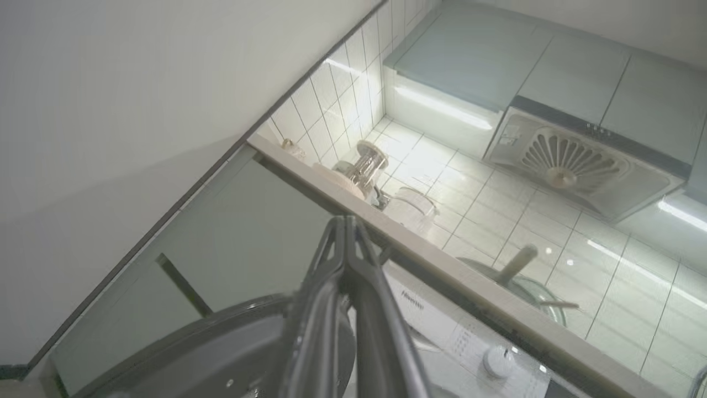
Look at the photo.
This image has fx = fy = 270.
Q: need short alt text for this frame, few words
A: Tilted view of a white-tiled kitchen
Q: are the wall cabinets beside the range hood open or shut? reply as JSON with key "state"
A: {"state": "shut"}
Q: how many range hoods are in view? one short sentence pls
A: There is one range hood.
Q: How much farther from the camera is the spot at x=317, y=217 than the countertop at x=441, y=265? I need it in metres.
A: 0.138m farther.
